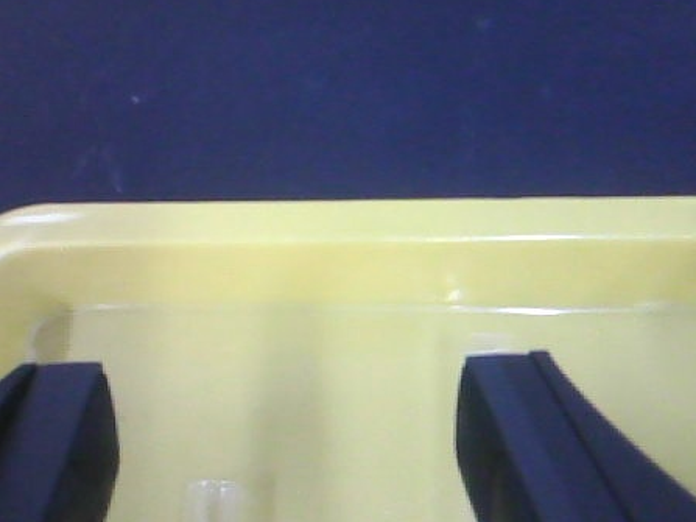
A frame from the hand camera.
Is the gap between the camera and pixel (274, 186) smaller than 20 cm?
nope
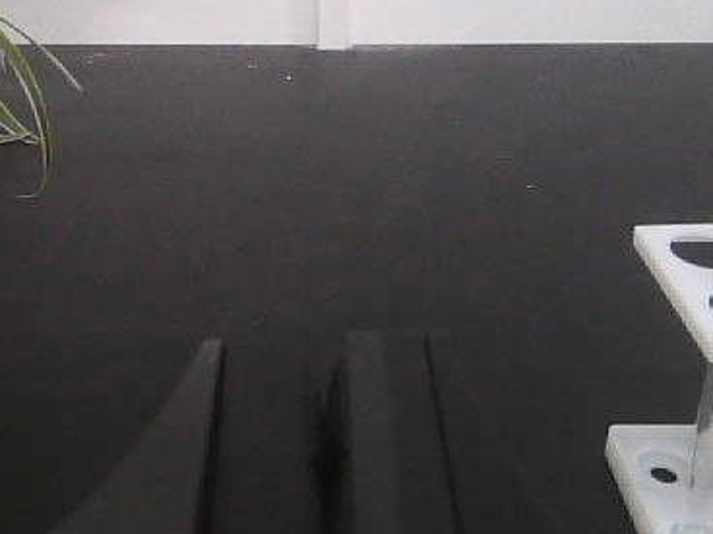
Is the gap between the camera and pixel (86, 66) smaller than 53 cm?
nope
